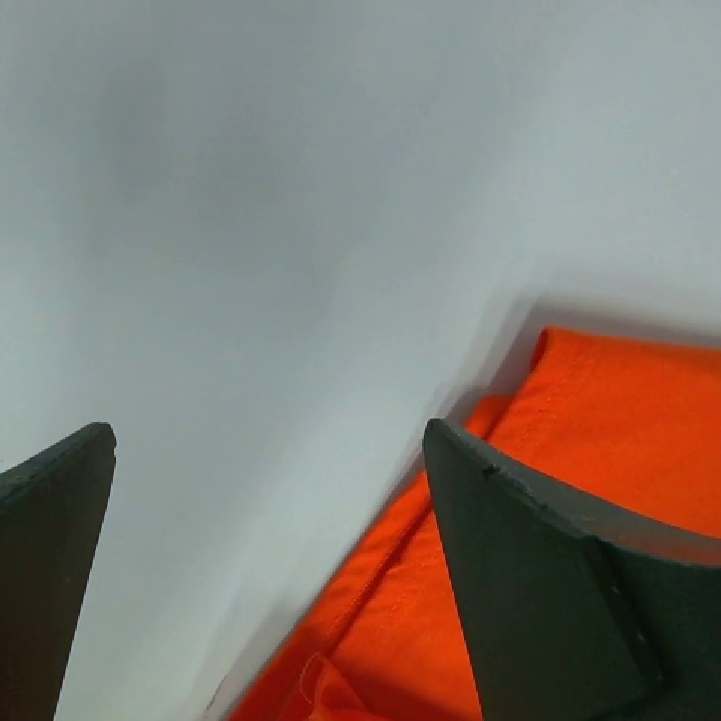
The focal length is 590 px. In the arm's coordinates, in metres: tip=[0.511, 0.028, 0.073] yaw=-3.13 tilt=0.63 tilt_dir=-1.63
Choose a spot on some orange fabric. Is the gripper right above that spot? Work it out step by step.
Orange fabric: at (637, 421)
Spot straight below the gripper: (260, 372)
Offset right in the image ≈ 0.138 m
Offset up in the image ≈ -0.020 m
Image right, in the arm's axes = (cos(yaw), sin(yaw)) = (cos(-3.13), sin(-3.13)) = (-1.000, -0.012)
Image up, in the arm's axes = (-sin(yaw), cos(yaw)) = (0.012, -1.000)
Move = offset right × image right + offset up × image up = 0.138 × (-1.000, -0.012) + (-0.020) × (0.012, -1.000) = (-0.138, 0.018) m
New position = tip + move = (0.511, 0.028) + (-0.138, 0.018) = (0.373, 0.046) m
Length of the move = √((-0.138)² + 0.018²) = 0.139 m
Lined up (within 0.02 m)? 0.139 ≥ 0.02, so no
